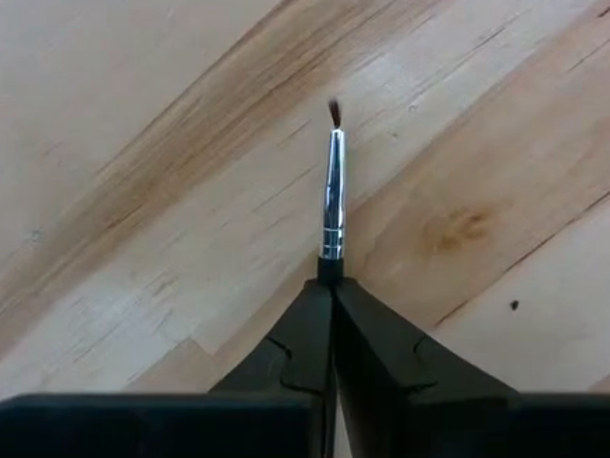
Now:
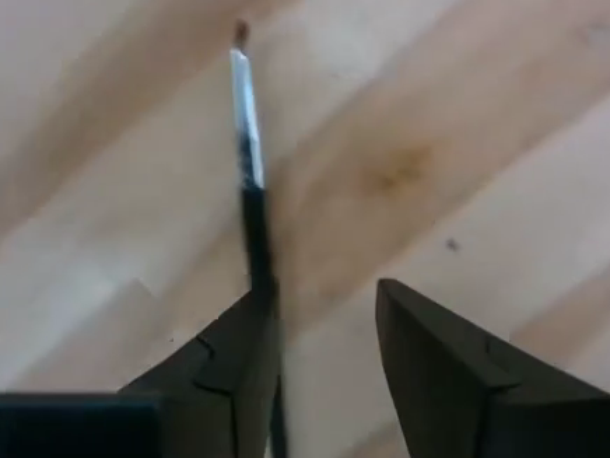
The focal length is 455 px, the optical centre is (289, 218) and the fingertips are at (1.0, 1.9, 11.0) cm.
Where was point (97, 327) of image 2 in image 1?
[148, 384]
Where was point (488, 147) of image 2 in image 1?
[553, 207]
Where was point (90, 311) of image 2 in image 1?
[142, 369]
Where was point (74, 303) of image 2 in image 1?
[127, 360]
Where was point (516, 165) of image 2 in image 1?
[581, 227]
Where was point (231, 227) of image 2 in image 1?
[287, 290]
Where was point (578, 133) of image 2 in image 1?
out of view
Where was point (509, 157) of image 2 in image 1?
[575, 217]
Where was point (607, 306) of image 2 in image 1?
out of view
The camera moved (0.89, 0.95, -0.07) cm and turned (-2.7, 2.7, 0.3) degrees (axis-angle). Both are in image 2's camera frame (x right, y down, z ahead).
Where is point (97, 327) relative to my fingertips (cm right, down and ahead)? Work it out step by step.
Match in image 1: (148, 384)
Lens distortion: small
Without the rotation = (148, 384) rotated by (2.7, -2.7, -0.3) degrees = (127, 363)
Shift in y = 363 - 327 = 36 px
Pixels from centre = 363 - 218 = 145 px
Depth = (focal length × move down - pixels from centre × move ahead) / shift = (455 × 0.95 - 145 × (-0.07)) / 36 = (432.25 - (-10.15)) / 36 = 442.4 / 36 = 12.3 cm
Right of the camera = (x - centre x) × depth / focal length = (97 - 289) × 12.3 / 455 = -5.2 cm
Down from the camera = (y - centre y) × depth / focal length = (327 - 218) × 12.3 / 455 = 2.9 cm
Offset = (right, down, depth) - fingertips = (-5.2, 2.9, 12.3) - (1.0, 1.9, 11.0) = (-6.2, 1.0, 1.3) cm
Would the fingertips close on that exact spot? no
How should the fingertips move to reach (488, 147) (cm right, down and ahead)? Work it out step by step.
Match in image 1: (553, 207)
Lens distortion: small
Without the rotation = (553, 207) rotated by (2.7, -2.7, -0.3) degrees = (526, 185)
Shift in x = 526 - 488 = 38 px
Pixels from centre = 526 - 289 = 237 px
Depth = (focal length × move right - pixels from centre × move ahead) / shift = (455 × 0.89 - 237 × (-0.07)) / 38 = (404.95 - (-16.59)) / 38 = 421.54 / 38 = 11.1 cm
Right of the camera = (x - centre x) × depth / focal length = (488 - 289) × 11.1 / 455 = 4.9 cm
Down from the camera = (y - centre y) × depth / focal length = (147 - 218) × 11.1 / 455 = -1.7 cm
Offset = (right, down, depth) - fingertips = (4.9, -1.7, 11.1) - (1.0, 1.9, 11.0) = (3.9, -3.6, 0.1) cm
Would the fingertips close on that exact spot? no
